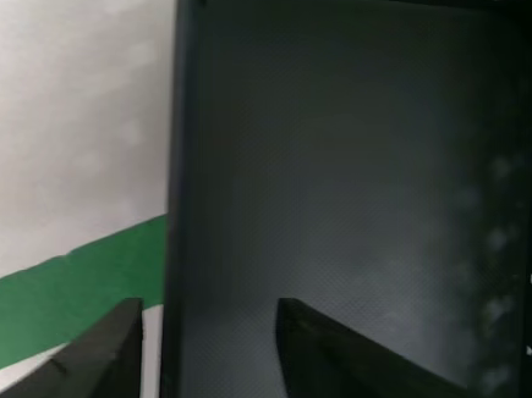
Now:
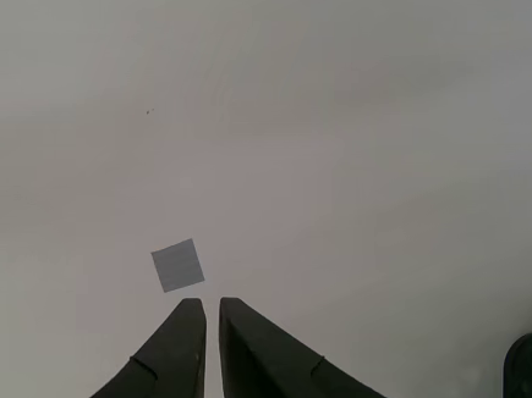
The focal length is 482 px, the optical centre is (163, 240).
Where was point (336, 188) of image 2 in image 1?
out of view
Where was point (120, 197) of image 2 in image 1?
out of view
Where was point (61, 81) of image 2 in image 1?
out of view
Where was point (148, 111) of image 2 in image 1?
out of view
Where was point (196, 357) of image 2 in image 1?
on the gripper
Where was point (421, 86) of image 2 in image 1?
out of view
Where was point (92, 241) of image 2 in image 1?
out of view
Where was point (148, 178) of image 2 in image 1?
out of view
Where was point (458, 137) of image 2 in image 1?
out of view
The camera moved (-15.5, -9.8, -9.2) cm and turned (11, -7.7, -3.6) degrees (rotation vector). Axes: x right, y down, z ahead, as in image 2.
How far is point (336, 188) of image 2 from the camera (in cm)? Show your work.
Match in image 1: out of view, so can't triangulate
Estimated depth: about 25.5 cm
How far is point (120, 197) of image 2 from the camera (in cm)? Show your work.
Match in image 1: out of view, so can't triangulate
Estimated depth: about 25.6 cm
